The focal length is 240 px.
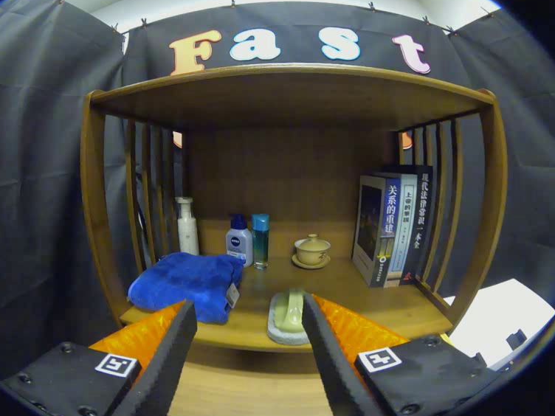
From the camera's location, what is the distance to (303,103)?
344mm

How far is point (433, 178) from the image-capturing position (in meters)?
0.40

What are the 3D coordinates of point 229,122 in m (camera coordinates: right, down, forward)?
(-0.097, -0.207, 0.469)

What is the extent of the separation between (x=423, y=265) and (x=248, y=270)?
0.39 meters

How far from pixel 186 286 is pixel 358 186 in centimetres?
47.4

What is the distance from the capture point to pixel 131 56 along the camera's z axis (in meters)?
0.91

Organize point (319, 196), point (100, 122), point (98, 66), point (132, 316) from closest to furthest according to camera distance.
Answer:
point (100, 122) < point (132, 316) < point (319, 196) < point (98, 66)

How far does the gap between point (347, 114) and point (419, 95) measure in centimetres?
16.9

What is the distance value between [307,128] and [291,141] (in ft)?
0.17

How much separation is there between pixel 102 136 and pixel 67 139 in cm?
73.7

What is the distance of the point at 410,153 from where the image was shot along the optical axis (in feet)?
1.69

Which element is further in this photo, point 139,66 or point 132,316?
point 139,66

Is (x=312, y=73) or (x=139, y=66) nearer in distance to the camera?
(x=312, y=73)

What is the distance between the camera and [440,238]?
1.204 feet

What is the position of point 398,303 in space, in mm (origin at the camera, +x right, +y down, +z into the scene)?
(230, 201, 376)

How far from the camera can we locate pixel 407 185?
0.40 meters

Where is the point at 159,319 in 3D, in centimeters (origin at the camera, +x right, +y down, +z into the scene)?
(-6.2, 7.1, 10.7)

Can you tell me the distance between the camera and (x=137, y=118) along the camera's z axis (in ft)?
1.12

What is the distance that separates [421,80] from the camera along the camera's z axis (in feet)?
0.68

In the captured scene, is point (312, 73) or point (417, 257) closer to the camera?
point (312, 73)

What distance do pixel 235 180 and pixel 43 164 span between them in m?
0.74

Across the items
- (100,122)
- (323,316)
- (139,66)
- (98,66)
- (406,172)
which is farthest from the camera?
(139,66)

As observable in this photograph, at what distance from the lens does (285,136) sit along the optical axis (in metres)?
0.58
